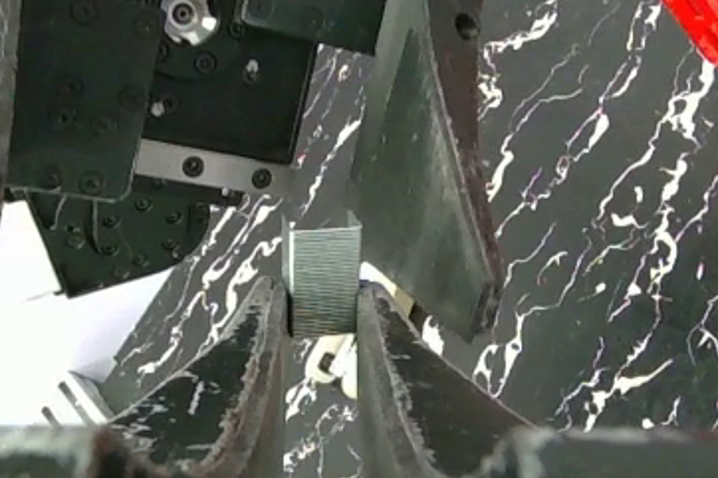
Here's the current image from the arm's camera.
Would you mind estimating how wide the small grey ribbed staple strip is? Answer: 1.3 centimetres.
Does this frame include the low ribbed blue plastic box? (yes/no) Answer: No.
